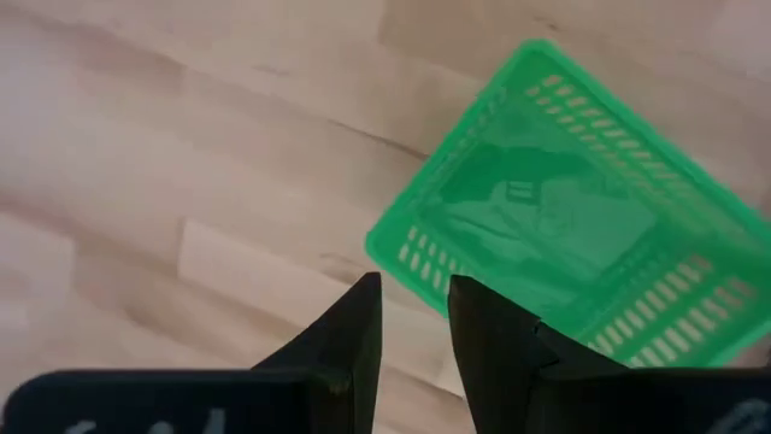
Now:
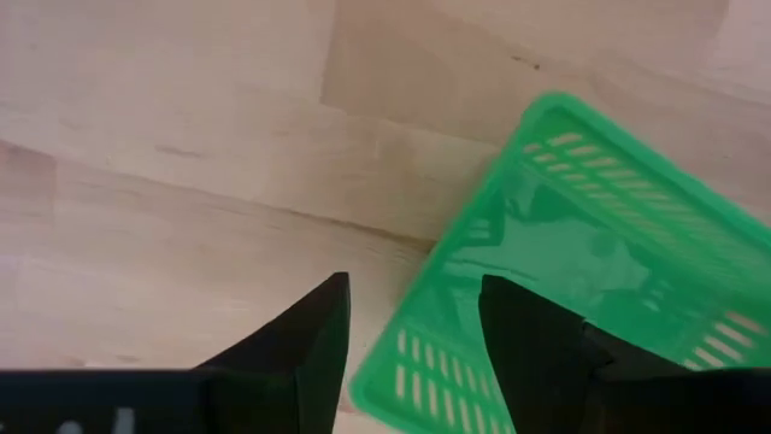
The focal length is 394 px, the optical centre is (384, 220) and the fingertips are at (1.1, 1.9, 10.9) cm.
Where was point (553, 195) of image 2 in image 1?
[550, 136]
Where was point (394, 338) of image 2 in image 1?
[406, 228]
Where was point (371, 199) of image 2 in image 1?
[402, 122]
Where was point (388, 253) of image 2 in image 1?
[411, 167]
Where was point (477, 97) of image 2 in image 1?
[498, 48]
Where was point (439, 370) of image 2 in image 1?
[436, 259]
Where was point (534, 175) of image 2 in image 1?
[535, 116]
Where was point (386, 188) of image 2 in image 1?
[415, 114]
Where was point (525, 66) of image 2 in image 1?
[542, 26]
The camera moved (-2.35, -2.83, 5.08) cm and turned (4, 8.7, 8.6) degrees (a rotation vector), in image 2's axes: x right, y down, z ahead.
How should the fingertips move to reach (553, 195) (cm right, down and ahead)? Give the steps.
Match in image 1: (550, 136)
Lens distortion: small
With the camera's turn undone = (550, 136) rotated by (-4, -8.7, -8.6) degrees = (470, 150)
Shift in x = 470 − 553 = -83 px
Pixels from centre = 470 − 384 = 86 px
Depth = (focal length × move right − pixels from centre × move ahead) / shift = (394 × (-2.35) − 86 × 5.08) / (-83) = (-925.9 − 436.88) / (-83) = -1362.78 / (-83) = 16.4 cm
Right of the camera = (x − centre x) × depth / focal length = (553 − 384) × 16.4 / 394 = 7.0 cm
Down from the camera = (y − centre y) × depth / focal length = (195 − 220) × 16.4 / 394 = -1.0 cm
From the fingertips = (right, down, depth) − fingertips = (7.0, -1.0, 16.4) − (1.1, 1.9, 10.9) = (5.9, -2.9, 5.5) cm
Would closing now pinch that exact spot? no
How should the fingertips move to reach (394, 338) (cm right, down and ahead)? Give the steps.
Match in image 1: (406, 228)
Lens distortion: small
With the camera's turn undone = (406, 228) rotated by (-4, -8.7, -8.6) degrees = (349, 257)
Shift in y = 257 − 338 = -81 px
Pixels from centre = 257 − 220 = 37 px
Depth = (focal length × move down − pixels from centre × move ahead) / shift = (394 × (-2.83) − 37 × 5.08) / (-81) = (-1115.02 − 187.96) / (-81) = -1302.98 / (-81) = 16.1 cm
Right of the camera = (x − centre x) × depth / focal length = (394 − 384) × 16.1 / 394 = 0.4 cm
Down from the camera = (y − centre y) × depth / focal length = (338 − 220) × 16.1 / 394 = 4.8 cm
From the fingertips = (right, down, depth) − fingertips = (0.4, 4.8, 16.1) − (1.1, 1.9, 10.9) = (-0.7, 2.9, 5.2) cm
Would closing now pinch that exact spot? no
